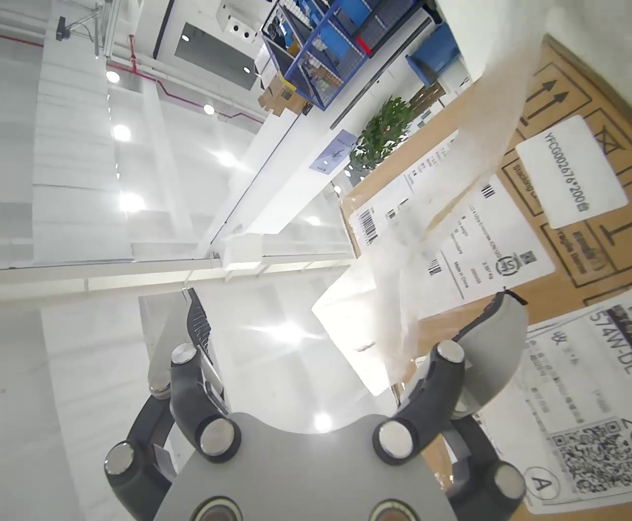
> For my lab report, what is the width of the box near (279, 96)?
0.41 metres
> Estimate how far from the lens the barcode label near (367, 223) is.
0.19 metres
